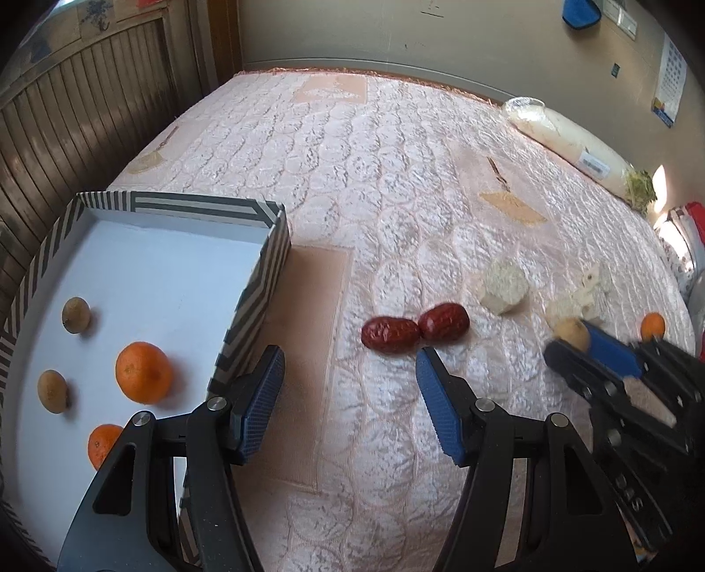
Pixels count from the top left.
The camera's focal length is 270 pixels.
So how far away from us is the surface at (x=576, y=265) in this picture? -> 181 millimeters
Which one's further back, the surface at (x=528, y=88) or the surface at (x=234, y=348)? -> the surface at (x=528, y=88)
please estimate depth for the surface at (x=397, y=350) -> 129 millimeters
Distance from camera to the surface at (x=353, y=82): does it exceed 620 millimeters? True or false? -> false
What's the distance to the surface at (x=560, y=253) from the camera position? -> 185 millimeters
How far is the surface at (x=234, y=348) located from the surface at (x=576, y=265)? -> 268 millimeters
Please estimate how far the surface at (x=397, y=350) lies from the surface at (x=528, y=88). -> 785 millimeters
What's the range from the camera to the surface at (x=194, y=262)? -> 153 millimeters
